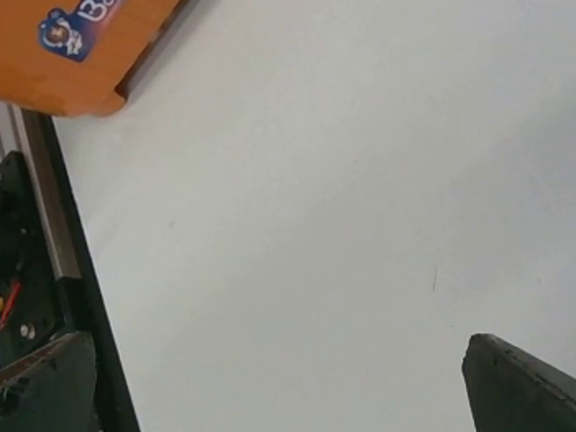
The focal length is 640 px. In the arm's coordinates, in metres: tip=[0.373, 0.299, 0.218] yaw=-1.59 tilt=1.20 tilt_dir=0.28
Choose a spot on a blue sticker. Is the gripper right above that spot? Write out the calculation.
Blue sticker: pixel (68, 33)
Going straight down, the gripper lands at: (530, 376)
Gap right in the image ≈ -0.278 m
Gap up in the image ≈ 0.247 m
Image right, in the arm's axes = (cos(yaw), sin(yaw)) = (cos(-1.59), sin(-1.59)) = (-0.019, -1.000)
Image up, in the arm's axes = (-sin(yaw), cos(yaw)) = (1.000, -0.019)
Move = gap right × image right + gap up × image up = -0.278 × (-0.019, -1.000) + 0.247 × (1.000, -0.019) = (0.252, 0.273) m
Goal = tip + move = (0.373, 0.299) + (0.252, 0.273) = (0.625, 0.572) m
Distance to move = √(0.252² + 0.273²) = 0.372 m
Lined up (within 0.02 m)? 0.372 ≥ 0.02, so no
